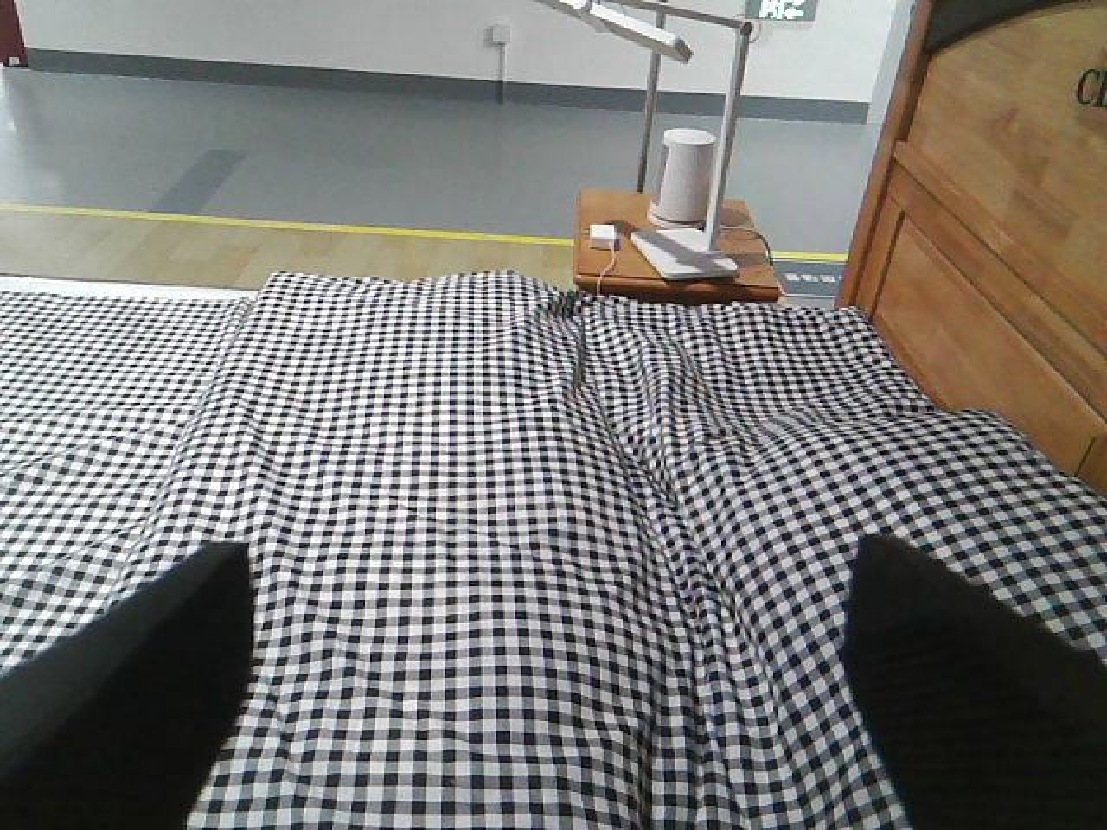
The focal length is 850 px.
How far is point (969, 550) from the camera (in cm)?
75.7
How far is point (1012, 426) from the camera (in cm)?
92.5
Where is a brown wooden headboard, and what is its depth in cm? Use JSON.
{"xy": [978, 255], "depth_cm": 111.9}
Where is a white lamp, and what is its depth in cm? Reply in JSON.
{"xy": [682, 251], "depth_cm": 174.4}
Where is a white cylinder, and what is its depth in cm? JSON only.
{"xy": [682, 194], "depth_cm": 185.5}
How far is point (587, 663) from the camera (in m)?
0.755
